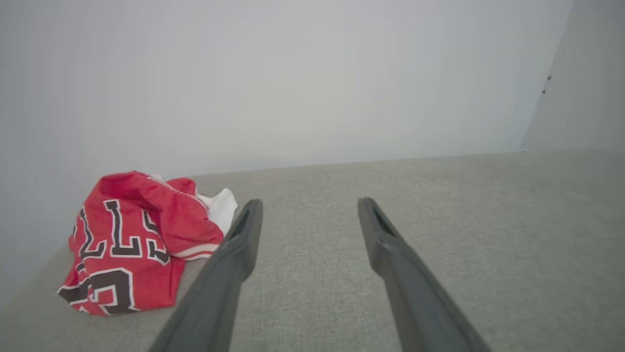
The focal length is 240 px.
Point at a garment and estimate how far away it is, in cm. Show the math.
Position in the image: (146, 230)
Opposite edges: (130, 311), (163, 180)
Apparent size = √((163 − 130)² + (311 − 180)²) = 135 px
Actual size ≈ 12.9 cm
Distance from the camera = focal length × actual size / apparent size = 240 × 12.9 / 135 = 22.9 cm
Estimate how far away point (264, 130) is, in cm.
59.1
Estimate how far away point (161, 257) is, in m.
0.242
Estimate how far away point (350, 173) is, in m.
0.425
